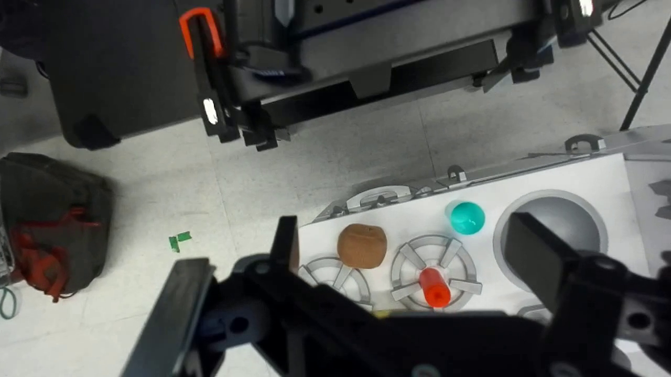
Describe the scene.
A dark gripper reaches over a white toy-kitchen-like surface with grey ring burners and a round grey basin, holding a brown object, a red cylindrical object and a turquoise cup. Behind it is a pale tiled floor with a dark bag and a scrap of green on it. Dark equipment, with an orange-red part, runs along the top.
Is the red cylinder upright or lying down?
Lying down.
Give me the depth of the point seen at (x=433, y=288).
52.9 centimeters
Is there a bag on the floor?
Yes, a dark one.
